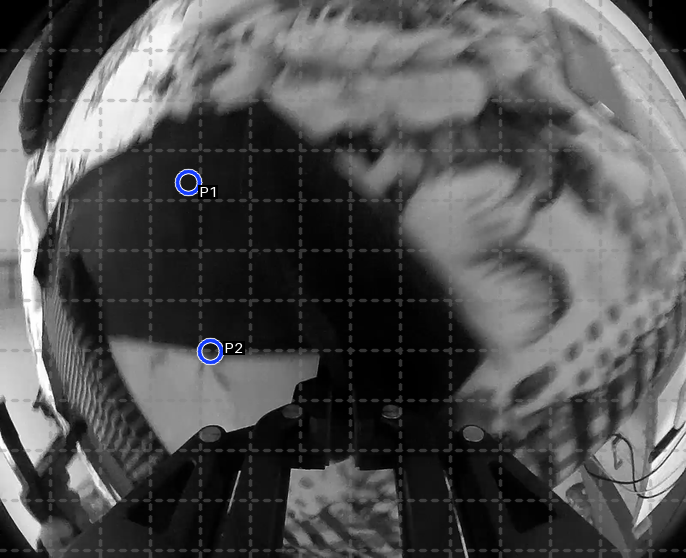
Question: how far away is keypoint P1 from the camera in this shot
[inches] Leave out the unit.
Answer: 4.1

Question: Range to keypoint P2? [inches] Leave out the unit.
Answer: 4.9

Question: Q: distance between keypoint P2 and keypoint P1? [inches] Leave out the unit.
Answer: 3.4

